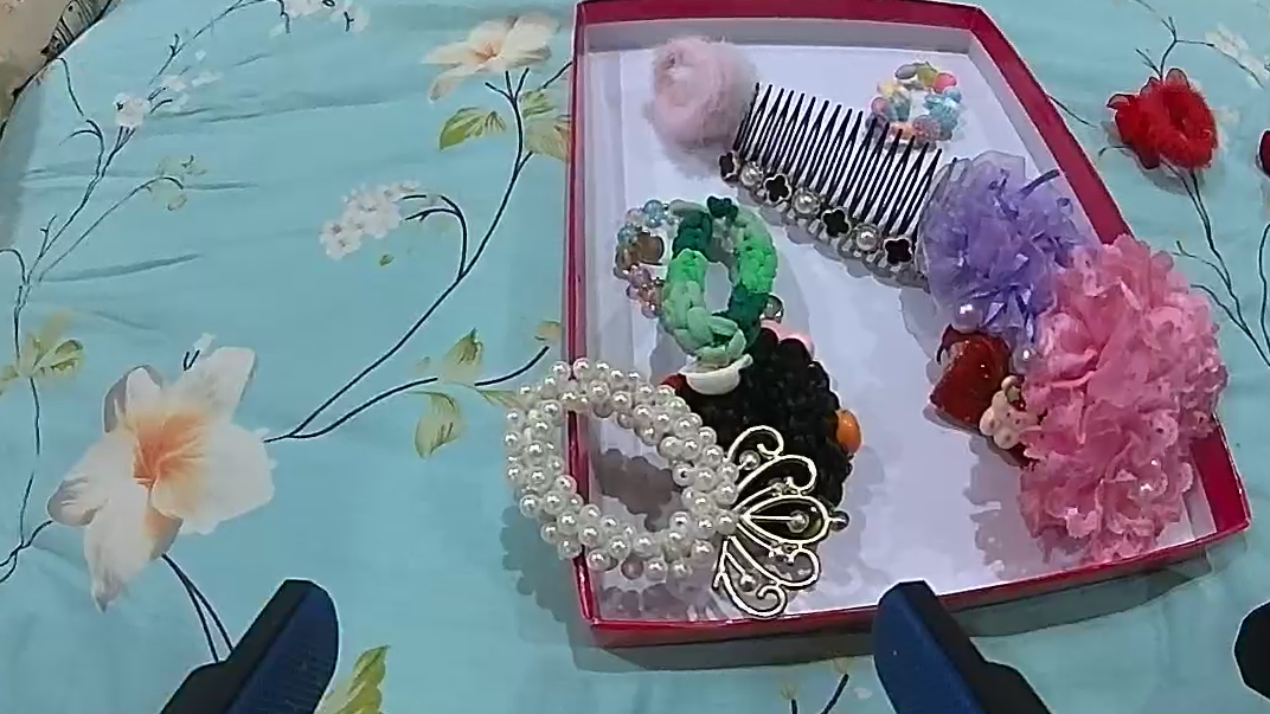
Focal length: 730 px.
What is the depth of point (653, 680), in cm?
18.0
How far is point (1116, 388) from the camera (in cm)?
15.8
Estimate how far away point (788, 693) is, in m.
0.173
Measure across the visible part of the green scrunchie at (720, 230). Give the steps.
Real span: about 3.3 cm
Edges: (665, 274), (770, 289)
Span in the image = sqrt((770 - 665)^2 + (289 - 274)^2) = 106 px
